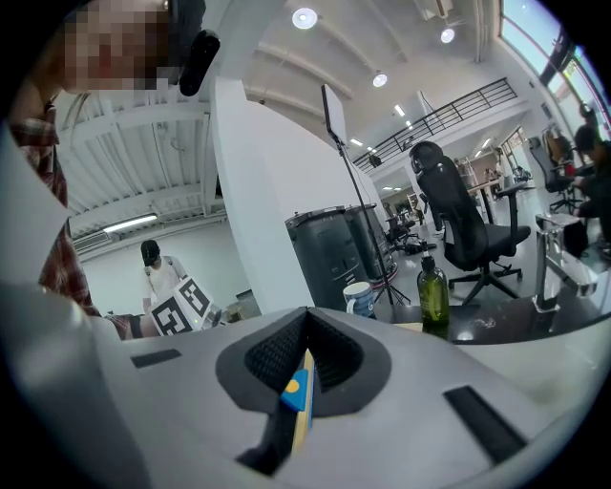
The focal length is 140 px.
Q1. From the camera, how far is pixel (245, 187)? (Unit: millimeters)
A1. 687 mm

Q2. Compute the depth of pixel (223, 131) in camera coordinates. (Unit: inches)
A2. 26.0 in

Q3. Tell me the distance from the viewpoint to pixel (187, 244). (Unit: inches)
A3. 127.6 in

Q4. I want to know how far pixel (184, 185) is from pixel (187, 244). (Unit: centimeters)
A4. 176.4 cm

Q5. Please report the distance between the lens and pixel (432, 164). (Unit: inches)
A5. 24.3 in

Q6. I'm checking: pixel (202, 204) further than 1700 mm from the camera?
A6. Yes

